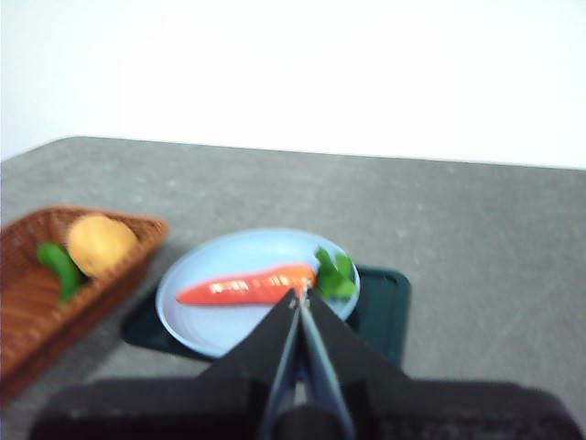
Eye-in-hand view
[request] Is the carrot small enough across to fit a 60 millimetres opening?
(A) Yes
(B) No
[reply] A
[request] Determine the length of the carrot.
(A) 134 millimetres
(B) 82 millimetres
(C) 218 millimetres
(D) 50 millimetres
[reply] A
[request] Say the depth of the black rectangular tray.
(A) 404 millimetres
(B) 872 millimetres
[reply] A
